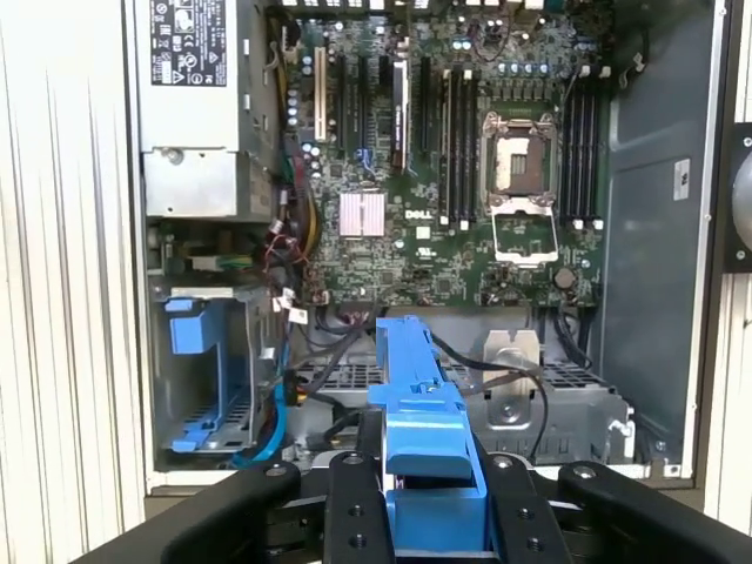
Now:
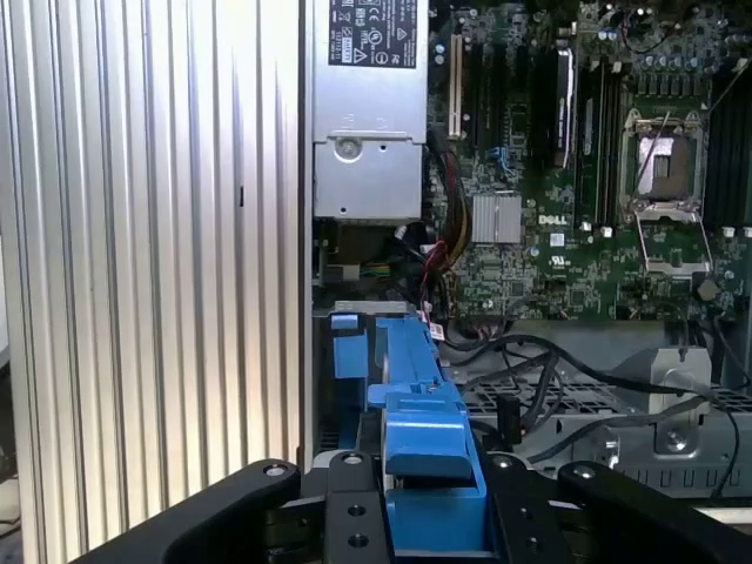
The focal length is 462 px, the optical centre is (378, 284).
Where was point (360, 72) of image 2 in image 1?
[178, 91]
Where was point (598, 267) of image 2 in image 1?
[462, 257]
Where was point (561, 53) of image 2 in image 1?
[396, 65]
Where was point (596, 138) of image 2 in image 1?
[454, 139]
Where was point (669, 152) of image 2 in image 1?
[525, 151]
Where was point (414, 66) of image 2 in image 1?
[225, 85]
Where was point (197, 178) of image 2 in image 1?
[100, 179]
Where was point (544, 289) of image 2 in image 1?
[412, 278]
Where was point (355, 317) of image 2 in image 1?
[190, 301]
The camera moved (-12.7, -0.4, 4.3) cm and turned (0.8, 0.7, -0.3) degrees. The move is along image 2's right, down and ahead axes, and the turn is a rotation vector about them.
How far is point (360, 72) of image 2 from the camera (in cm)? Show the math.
In image 1: (178, 91)
Lens distortion: small
Corrected for the turn = (178, 91) rotated by (-0.8, -0.7, 0.3) degrees = (173, 96)
Disparity in x = 173 - 360 = -187 px
Pixels from centre = 173 - 378 = -205 px
Depth = (focal length · move right - pixels from centre · move ahead) / disparity = (462 · (-12.7) - (-205) · 4.3) / (-187) = (-5867.4 - (-881.5)) / (-187) = -4985.9 / (-187) = 26.7 cm
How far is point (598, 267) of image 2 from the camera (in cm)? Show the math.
In image 1: (462, 257)
Lens distortion: small
Corrected for the turn = (462, 257) rotated by (-0.8, -0.7, 0.3) degrees = (456, 264)
Disparity in x = 456 - 598 = -142 px
Pixels from centre = 456 - 378 = 78 px
Depth = (focal length · move right - pixels from centre · move ahead) / disparity = (462 · (-12.7) - 78 · 4.3) / (-142) = (-5867.4 - 335.4) / (-142) = -6202.8 / (-142) = 43.7 cm
